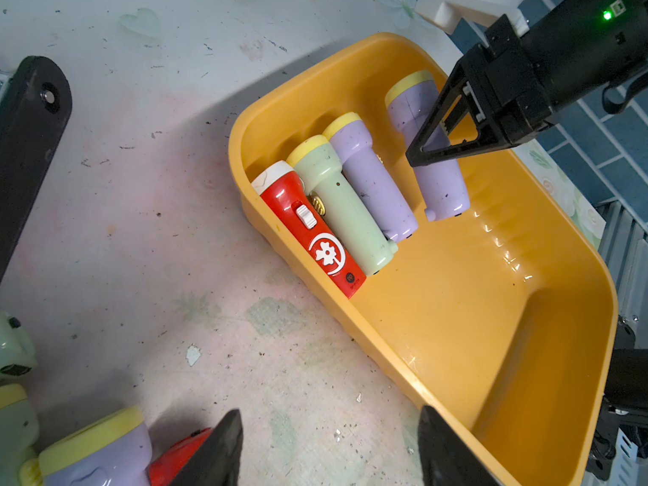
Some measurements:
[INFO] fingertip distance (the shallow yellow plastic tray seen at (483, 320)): 11 inches
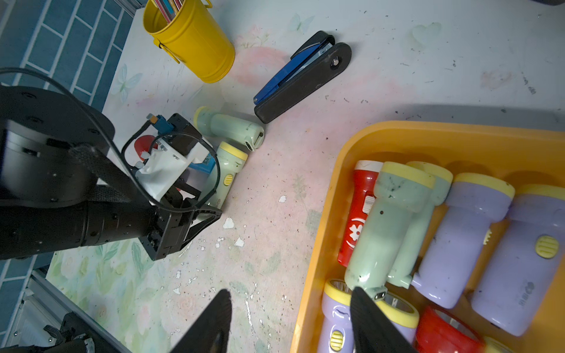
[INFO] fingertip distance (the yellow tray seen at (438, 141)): 8 inches
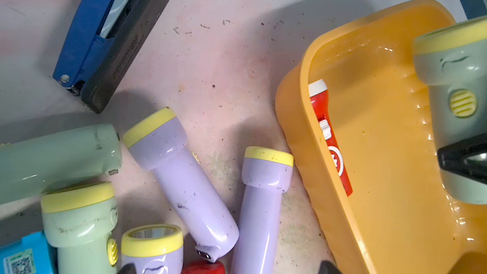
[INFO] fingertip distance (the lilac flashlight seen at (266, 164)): 5 inches
